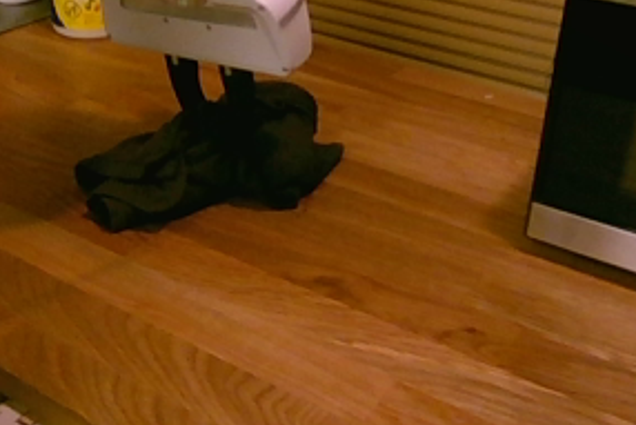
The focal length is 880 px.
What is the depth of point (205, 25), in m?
0.716
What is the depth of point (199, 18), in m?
0.717
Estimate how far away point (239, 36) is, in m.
0.703
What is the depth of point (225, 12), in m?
0.700
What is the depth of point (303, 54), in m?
0.698
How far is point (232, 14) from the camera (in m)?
0.697
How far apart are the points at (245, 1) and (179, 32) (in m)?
0.091
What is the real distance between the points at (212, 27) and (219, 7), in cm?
1.9
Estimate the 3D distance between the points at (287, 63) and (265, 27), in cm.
3.3
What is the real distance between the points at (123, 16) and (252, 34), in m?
0.137
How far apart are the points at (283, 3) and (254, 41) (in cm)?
4.3
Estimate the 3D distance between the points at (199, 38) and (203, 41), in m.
0.005
